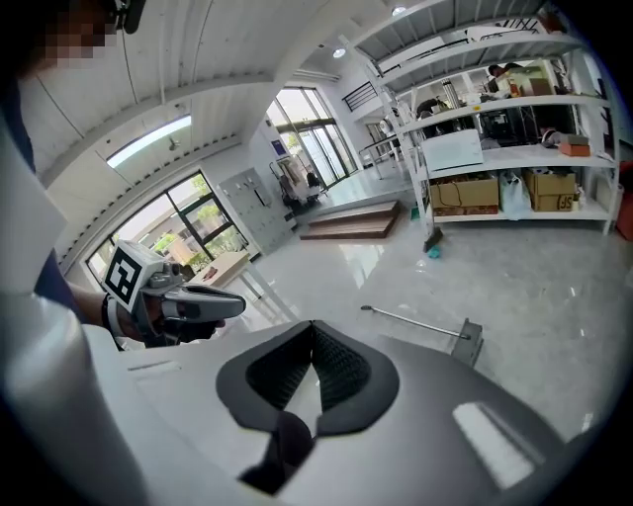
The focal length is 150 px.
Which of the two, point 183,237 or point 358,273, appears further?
point 183,237

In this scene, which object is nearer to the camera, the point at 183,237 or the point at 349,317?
the point at 349,317

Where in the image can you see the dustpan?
[470, 343]

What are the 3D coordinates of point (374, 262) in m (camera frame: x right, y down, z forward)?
(0.597, 0.091, 1.406)

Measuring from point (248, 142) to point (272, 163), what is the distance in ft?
2.942

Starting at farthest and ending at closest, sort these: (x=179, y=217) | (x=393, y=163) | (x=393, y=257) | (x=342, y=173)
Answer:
(x=342, y=173)
(x=393, y=163)
(x=179, y=217)
(x=393, y=257)

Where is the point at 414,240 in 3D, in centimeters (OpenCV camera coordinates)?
(101.0, -12.5, 132.4)

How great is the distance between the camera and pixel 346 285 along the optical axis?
135.6 cm

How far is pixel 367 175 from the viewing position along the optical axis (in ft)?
12.703

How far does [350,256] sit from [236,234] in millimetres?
3088

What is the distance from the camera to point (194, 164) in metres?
2.660

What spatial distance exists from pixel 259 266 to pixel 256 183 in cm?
193.3

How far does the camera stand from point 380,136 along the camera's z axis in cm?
507.9

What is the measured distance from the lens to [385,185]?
7.557 feet

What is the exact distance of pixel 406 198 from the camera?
175.5 centimetres

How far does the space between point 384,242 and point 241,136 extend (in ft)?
14.116

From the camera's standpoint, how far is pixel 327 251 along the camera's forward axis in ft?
6.875

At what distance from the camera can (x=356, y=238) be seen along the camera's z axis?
6.445ft
